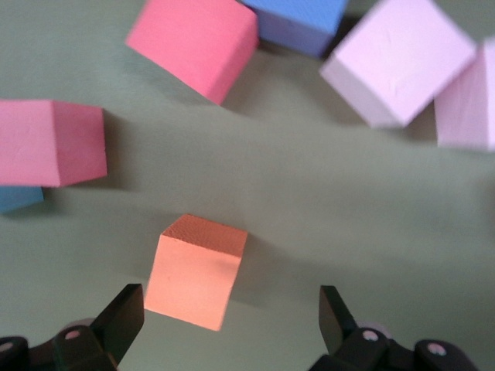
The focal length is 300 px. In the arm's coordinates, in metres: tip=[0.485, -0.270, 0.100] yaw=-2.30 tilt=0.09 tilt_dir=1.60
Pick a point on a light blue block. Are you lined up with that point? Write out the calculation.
Light blue block: pixel (303, 26)
Where the gripper would land: (239, 265)
Error right in the picture ≈ 0.044 m
Error up in the picture ≈ 0.158 m
Picture right, in the arm's axes = (cos(yaw), sin(yaw)) = (cos(-2.30), sin(-2.30)) = (-0.666, -0.746)
Picture up, in the arm's axes = (-sin(yaw), cos(yaw)) = (0.746, -0.666)
Move = error right · picture right + error up · picture up = 0.044 · (-0.666, -0.746) + 0.158 · (0.746, -0.666) = (0.089, -0.138) m
Target = tip + move = (0.485, -0.270) + (0.089, -0.138) = (0.574, -0.408) m
Distance to move = √(0.089² + (-0.138)²) = 0.164 m
Lined up (within 0.02 m)? 0.164 ≥ 0.02, so no
